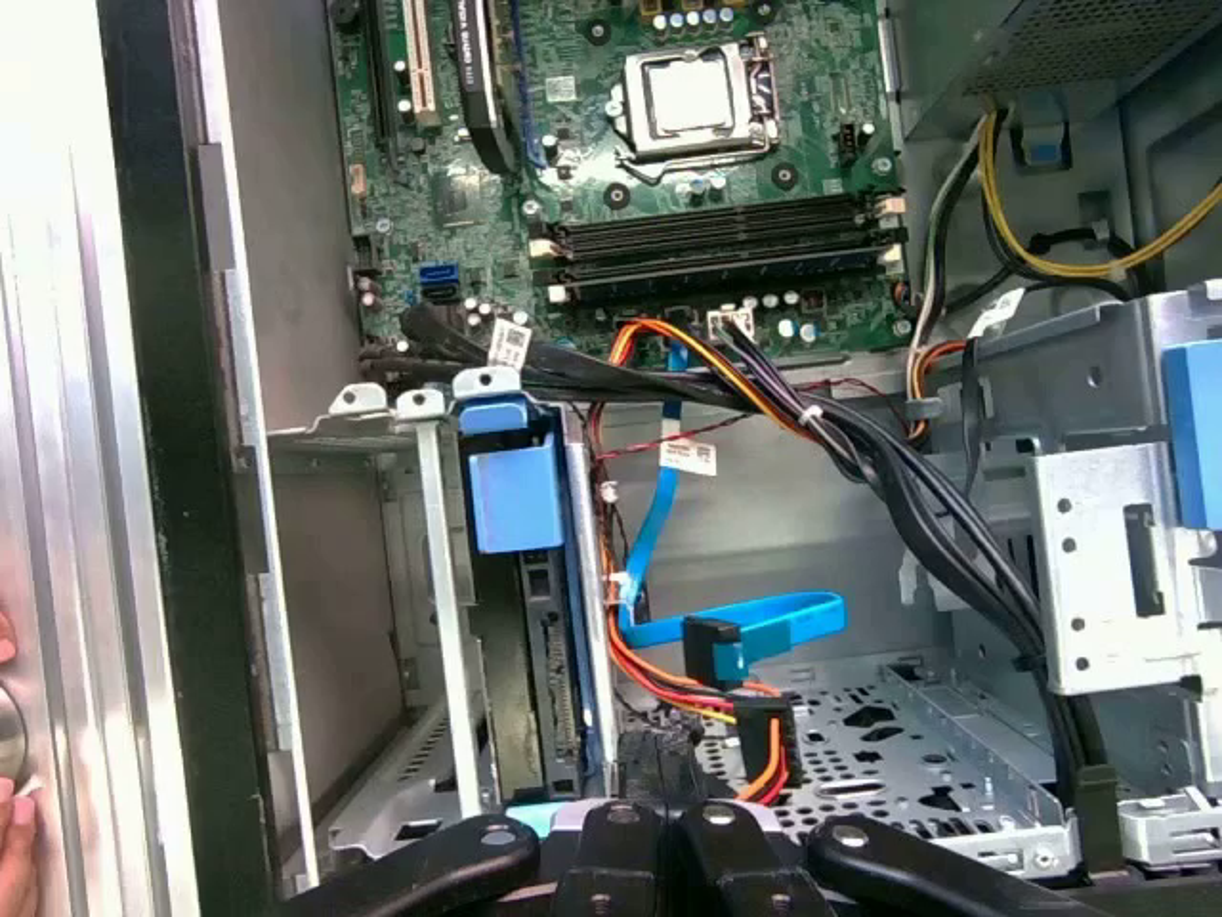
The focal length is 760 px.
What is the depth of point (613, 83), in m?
0.336
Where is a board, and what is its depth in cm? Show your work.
Pixel: (426, 205)
Edges: (348, 179), (900, 179)
Span in pixels = 900 − 348 = 552 px
Real span ≈ 24.4 cm
Distance from the camera = focal length × real span / span in pixels = 760 × 24.4 / 552 = 33.6 cm
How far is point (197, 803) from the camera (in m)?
0.181
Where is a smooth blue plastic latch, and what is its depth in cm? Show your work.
Pixel: (1190, 363)
Edges: (1192, 344), (1192, 528)
Span in pixels = 528 − 344 = 184 px
Real span ≈ 4.5 cm
Distance from the camera = focal length × real span / span in pixels = 760 × 4.5 / 184 = 18.6 cm
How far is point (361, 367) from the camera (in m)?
0.332
